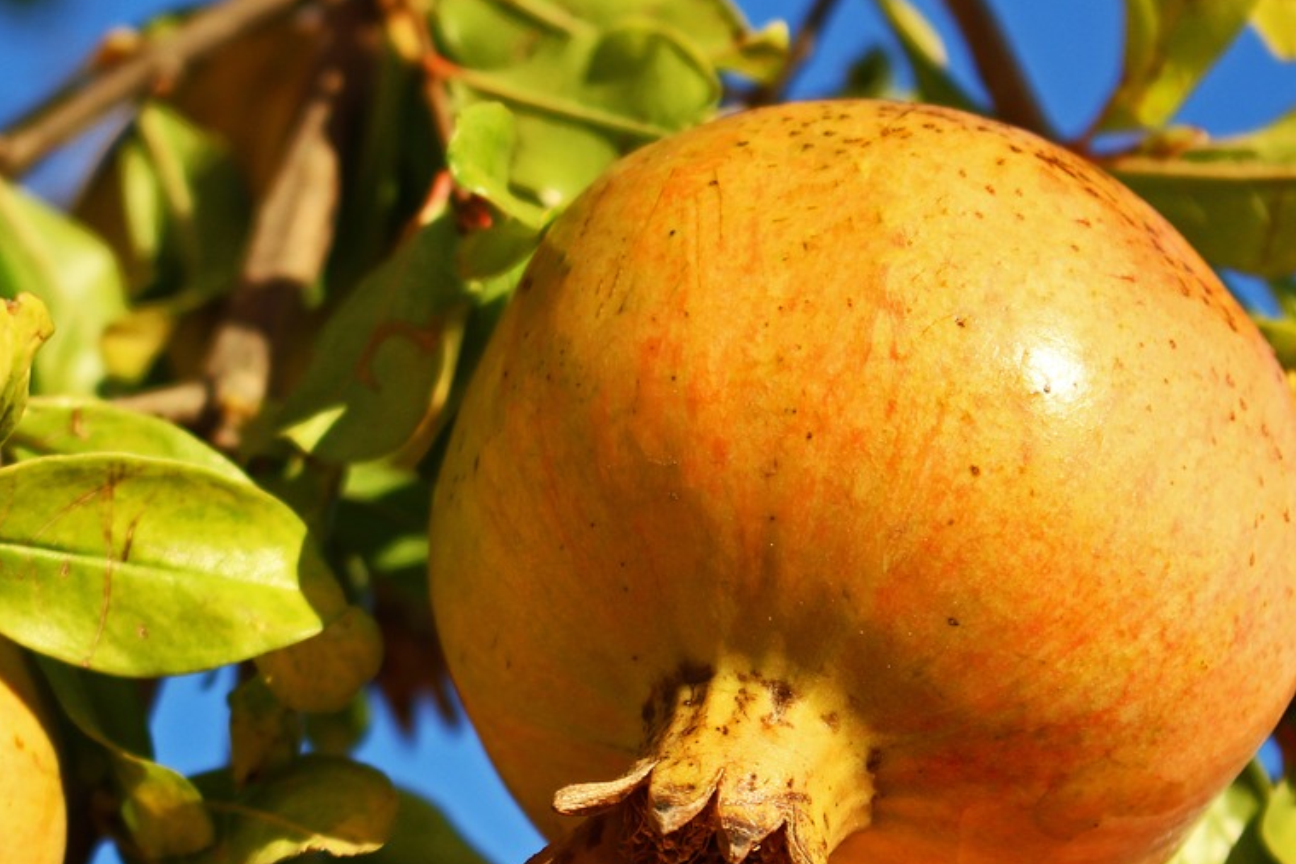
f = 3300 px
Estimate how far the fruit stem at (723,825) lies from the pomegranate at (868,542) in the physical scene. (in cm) 3 cm.
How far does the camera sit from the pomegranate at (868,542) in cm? 30 cm.
